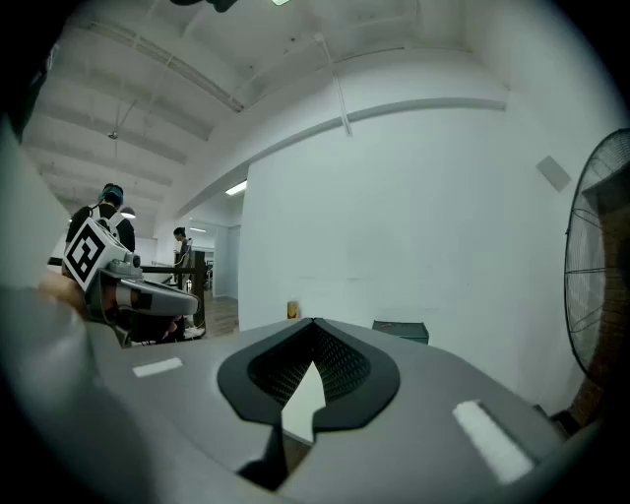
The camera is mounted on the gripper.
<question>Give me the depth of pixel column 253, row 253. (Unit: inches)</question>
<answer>43.7 in</answer>
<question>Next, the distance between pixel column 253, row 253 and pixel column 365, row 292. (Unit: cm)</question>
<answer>86.1 cm</answer>
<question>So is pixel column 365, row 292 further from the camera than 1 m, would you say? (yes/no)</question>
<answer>no</answer>
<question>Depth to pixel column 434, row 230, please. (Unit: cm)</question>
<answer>58.0 cm</answer>
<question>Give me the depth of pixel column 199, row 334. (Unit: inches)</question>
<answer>61.6 in</answer>
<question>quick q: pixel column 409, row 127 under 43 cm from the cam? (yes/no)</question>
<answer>no</answer>
